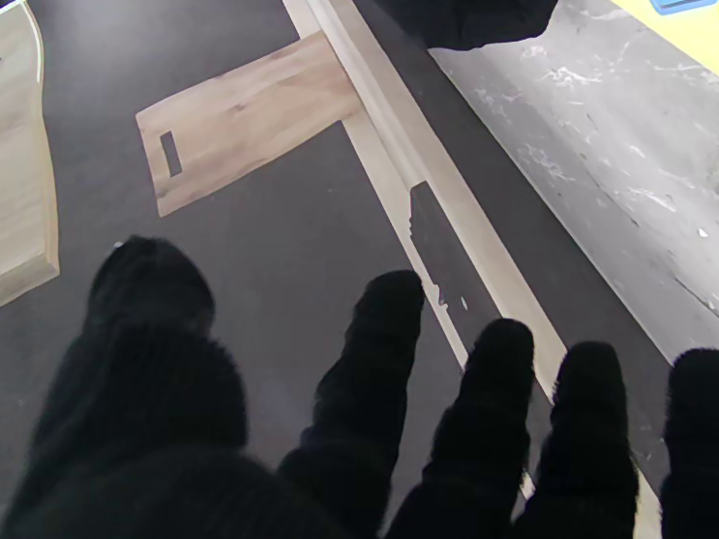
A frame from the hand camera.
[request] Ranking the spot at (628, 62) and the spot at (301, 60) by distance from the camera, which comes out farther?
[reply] spot at (301, 60)
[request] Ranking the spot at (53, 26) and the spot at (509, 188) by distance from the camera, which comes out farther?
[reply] spot at (53, 26)
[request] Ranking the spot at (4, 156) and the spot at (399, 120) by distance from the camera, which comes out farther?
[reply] spot at (4, 156)
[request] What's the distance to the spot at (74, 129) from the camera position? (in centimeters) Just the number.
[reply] 80.0
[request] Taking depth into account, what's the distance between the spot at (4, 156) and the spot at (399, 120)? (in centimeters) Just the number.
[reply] 59.9
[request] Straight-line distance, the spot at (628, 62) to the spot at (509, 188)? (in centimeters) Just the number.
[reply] 28.7
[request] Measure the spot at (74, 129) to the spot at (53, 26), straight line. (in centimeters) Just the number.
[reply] 26.3
